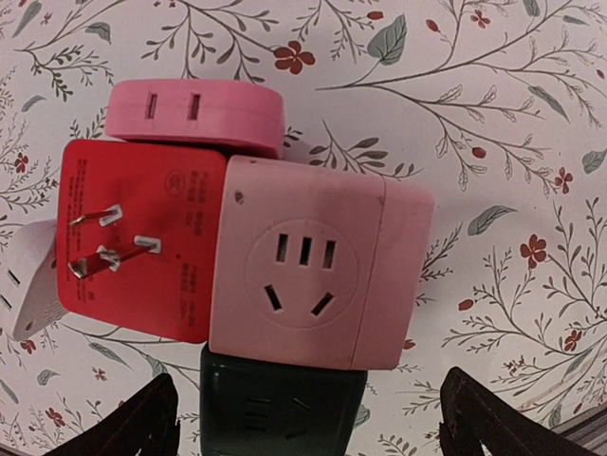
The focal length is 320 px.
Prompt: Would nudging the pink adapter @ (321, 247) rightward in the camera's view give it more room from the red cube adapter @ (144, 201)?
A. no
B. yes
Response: B

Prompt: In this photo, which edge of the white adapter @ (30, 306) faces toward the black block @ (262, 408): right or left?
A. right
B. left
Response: A

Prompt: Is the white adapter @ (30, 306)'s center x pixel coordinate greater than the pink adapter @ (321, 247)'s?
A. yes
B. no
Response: B

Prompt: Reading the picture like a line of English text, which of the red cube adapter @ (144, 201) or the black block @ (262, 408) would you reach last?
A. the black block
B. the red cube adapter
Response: A

